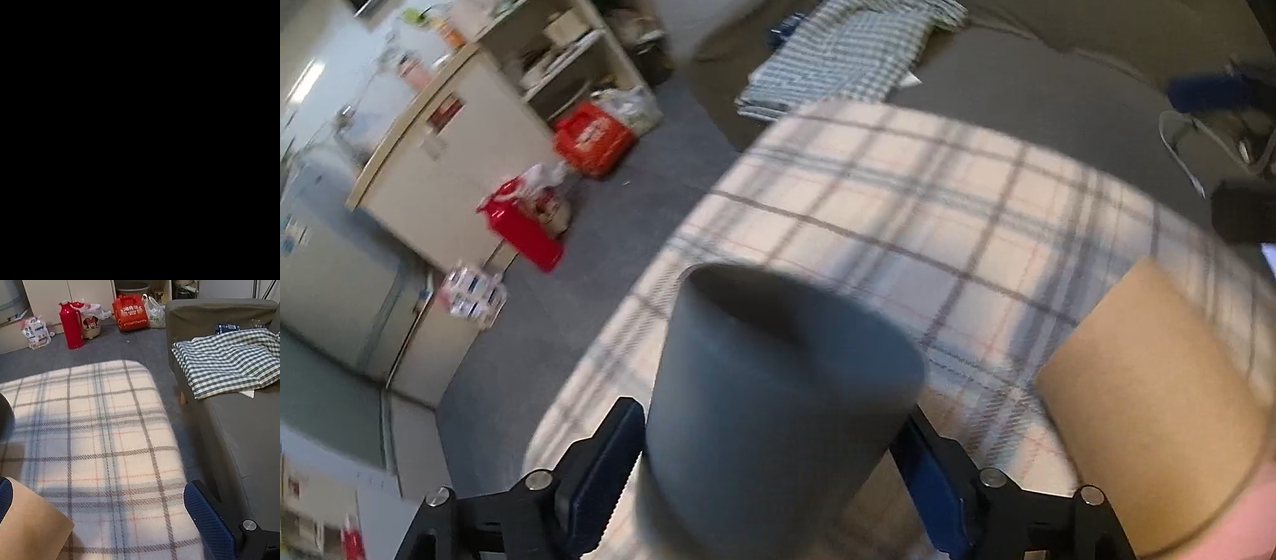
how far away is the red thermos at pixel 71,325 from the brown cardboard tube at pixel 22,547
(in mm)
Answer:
approx 1422 mm
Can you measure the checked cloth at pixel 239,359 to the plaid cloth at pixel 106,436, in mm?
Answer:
Estimated: 589 mm.
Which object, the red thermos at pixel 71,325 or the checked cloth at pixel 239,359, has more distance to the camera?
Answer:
The more distant is the red thermos.
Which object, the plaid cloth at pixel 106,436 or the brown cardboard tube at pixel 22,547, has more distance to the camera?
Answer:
Farther: the plaid cloth
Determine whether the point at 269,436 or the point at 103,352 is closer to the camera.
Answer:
It looks like the point at 269,436 is nearer.
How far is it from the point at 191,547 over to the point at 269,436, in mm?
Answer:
442 mm
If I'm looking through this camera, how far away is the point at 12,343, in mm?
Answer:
Roughly 1433 mm from the viewpoint.
